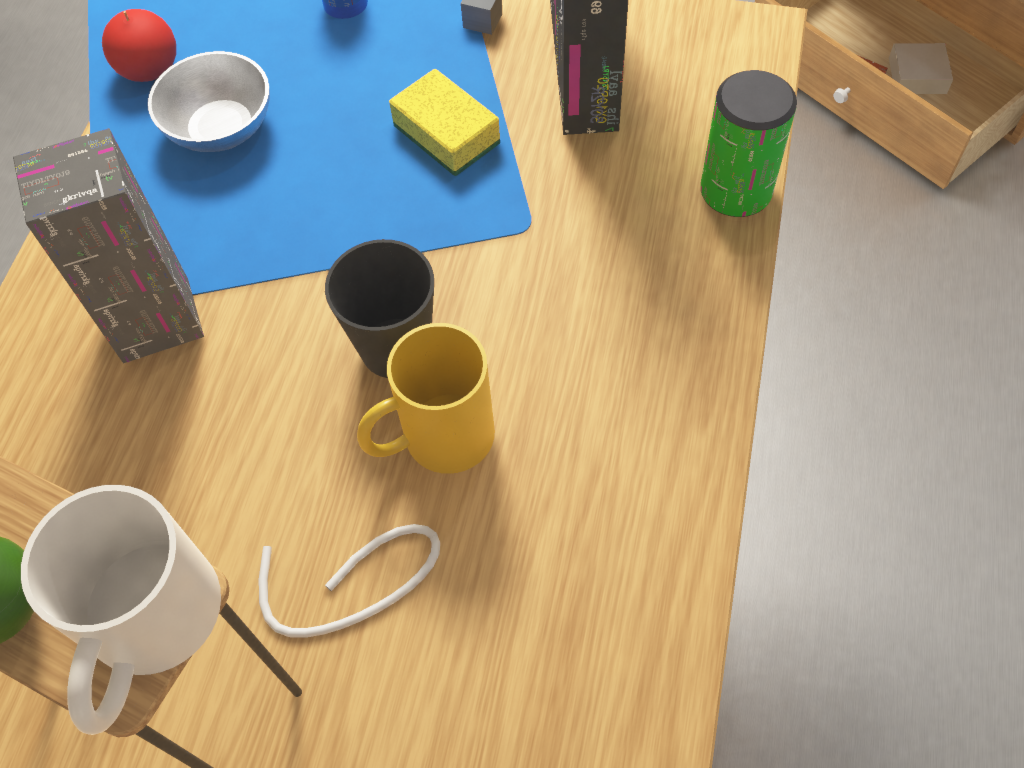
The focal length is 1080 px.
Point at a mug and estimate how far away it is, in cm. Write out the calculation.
Position in the image: (110, 577)
Edges: (40, 521), (164, 670)
Size in the image = √((164 - 40)² + (670 - 521)²) = 194 px
Physical size ≈ 9.6 cm
Depth = focal length · physical size / size in the image = 1080 · 9.6 / 194 = 53.4 cm
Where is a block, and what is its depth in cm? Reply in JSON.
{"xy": [481, 15], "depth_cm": 108.3}
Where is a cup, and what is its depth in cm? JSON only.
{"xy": [380, 296], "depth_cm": 91.0}
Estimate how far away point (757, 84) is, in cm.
89.4
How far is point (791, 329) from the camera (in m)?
1.881
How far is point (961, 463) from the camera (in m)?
1.746
